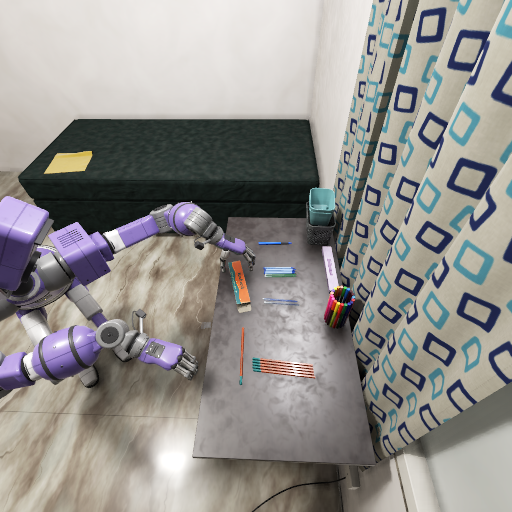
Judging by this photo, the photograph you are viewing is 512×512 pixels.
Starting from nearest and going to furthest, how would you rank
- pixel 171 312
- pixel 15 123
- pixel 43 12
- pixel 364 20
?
pixel 364 20
pixel 171 312
pixel 43 12
pixel 15 123

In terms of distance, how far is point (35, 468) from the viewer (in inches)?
53.09

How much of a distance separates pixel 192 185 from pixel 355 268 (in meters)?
1.268

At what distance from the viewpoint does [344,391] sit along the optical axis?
2.723 ft

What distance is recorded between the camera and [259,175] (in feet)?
6.306

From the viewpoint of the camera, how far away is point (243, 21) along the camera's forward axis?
2019mm

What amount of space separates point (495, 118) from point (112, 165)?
6.952 ft

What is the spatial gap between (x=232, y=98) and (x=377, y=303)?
2.185 meters

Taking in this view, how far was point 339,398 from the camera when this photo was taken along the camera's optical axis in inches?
32.21

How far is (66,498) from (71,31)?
274.4 cm

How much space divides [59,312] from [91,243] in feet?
3.955

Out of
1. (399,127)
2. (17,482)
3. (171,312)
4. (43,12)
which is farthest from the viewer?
(43,12)

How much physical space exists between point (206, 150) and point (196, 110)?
1.839 feet

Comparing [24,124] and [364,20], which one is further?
[24,124]

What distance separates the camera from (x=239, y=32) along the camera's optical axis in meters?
2.064

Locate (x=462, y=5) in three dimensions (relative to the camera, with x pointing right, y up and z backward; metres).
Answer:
(0.300, 0.363, -0.440)

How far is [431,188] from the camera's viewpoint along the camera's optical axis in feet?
1.644

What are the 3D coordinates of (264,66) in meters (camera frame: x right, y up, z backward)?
(0.062, 1.381, -2.210)

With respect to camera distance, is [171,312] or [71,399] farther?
[171,312]

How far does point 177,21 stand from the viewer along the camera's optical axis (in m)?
2.033

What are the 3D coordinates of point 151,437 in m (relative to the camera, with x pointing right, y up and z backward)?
(-0.490, -0.851, -1.422)

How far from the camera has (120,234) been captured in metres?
1.089

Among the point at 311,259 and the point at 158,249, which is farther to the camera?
the point at 158,249
